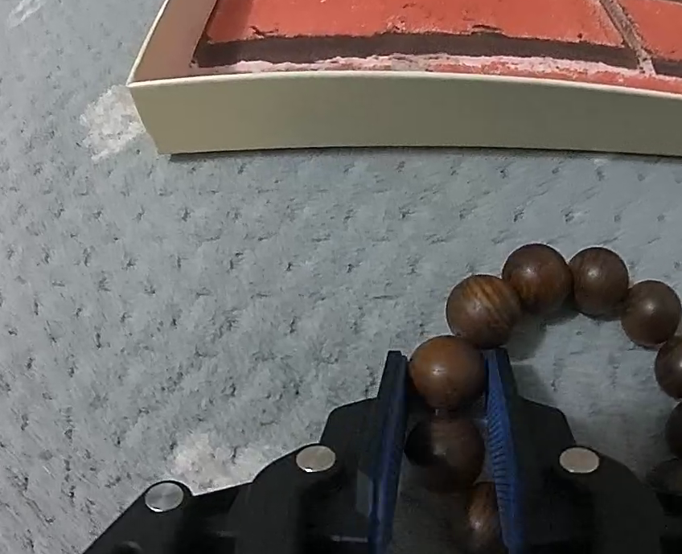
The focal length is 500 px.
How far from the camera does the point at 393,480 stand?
0.09 m

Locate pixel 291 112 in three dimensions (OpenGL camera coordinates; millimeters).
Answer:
(-17, 51, -150)

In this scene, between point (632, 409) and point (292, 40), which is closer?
point (632, 409)

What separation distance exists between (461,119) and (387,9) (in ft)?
0.29

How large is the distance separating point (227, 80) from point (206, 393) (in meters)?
0.09

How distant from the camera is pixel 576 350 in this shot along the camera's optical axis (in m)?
0.13

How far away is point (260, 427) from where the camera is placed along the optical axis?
0.421ft

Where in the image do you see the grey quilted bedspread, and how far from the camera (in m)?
[43,295], 0.148 m

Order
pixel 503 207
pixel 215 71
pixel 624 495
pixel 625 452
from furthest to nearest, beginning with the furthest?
pixel 215 71 > pixel 503 207 > pixel 625 452 > pixel 624 495

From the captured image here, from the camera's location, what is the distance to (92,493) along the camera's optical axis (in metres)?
0.12

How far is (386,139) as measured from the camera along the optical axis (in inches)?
6.35

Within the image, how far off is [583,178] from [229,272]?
0.12 m

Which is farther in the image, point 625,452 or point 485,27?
point 485,27

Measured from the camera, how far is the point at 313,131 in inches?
6.24

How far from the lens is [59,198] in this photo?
6.54 inches

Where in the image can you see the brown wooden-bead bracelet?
[594,287]

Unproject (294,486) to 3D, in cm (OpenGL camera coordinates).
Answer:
(-0.8, -3.2, -7.3)

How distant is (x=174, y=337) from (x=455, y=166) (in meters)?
0.11

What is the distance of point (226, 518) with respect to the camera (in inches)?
2.84
